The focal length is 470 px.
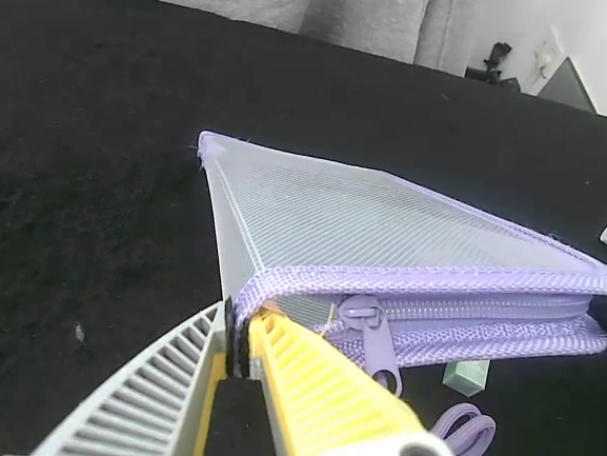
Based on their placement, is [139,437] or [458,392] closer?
[139,437]

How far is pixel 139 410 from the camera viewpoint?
0.09 metres

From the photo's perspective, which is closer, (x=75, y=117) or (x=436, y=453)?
(x=436, y=453)

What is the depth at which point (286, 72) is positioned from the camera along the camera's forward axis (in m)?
0.38

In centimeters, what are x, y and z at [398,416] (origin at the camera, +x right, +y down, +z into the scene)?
(1.8, 3.6, 9.0)

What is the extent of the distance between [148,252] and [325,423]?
19.4 cm

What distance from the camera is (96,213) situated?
10.65 inches

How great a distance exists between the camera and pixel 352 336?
14.9 centimetres

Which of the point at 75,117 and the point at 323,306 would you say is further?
the point at 75,117

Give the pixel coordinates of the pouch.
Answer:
(381,238)

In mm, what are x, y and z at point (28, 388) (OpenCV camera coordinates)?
(-121, 71, 208)

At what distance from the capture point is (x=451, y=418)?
0.24 m

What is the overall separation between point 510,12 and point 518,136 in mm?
1386

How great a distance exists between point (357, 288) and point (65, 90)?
0.901 ft

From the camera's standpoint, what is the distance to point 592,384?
27.7 centimetres

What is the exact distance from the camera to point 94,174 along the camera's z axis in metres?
0.29

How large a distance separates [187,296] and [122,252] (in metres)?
0.04

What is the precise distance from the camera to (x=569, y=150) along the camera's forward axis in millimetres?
408
